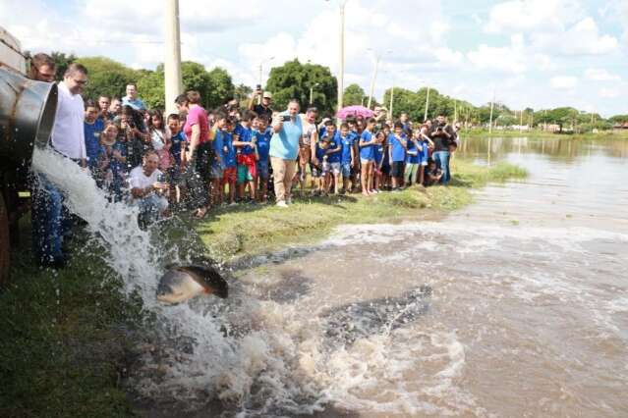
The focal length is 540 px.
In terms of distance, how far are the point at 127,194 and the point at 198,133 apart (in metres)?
1.96

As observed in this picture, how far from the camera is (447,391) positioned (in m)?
4.02

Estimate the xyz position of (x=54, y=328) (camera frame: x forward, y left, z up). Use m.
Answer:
(4.27, 2.04, -0.94)

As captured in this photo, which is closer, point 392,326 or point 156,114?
point 392,326

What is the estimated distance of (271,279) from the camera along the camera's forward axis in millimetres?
6387

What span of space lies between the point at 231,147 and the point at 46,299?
16.7 ft

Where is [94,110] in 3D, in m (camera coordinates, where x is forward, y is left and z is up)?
(7.49, 3.02, 1.36)

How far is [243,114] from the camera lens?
1016 cm

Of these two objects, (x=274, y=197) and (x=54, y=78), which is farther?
(x=274, y=197)

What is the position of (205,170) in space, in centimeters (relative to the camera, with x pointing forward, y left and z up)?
(878, 175, 63)

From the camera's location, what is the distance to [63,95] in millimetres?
5371

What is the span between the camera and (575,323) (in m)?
5.47

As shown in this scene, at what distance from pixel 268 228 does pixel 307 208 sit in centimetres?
175

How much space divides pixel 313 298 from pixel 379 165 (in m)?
7.68

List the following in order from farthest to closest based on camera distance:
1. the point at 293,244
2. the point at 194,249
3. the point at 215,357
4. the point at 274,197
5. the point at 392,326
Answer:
the point at 274,197, the point at 293,244, the point at 194,249, the point at 392,326, the point at 215,357

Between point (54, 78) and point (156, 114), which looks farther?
point (156, 114)

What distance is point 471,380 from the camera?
421 cm

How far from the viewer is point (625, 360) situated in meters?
4.67

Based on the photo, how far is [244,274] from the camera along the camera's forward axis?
6.45 metres

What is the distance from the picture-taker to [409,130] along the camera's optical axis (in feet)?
46.2

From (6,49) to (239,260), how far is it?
11.6ft

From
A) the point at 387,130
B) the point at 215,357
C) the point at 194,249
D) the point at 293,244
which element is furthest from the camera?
the point at 387,130

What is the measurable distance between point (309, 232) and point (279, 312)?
359 cm
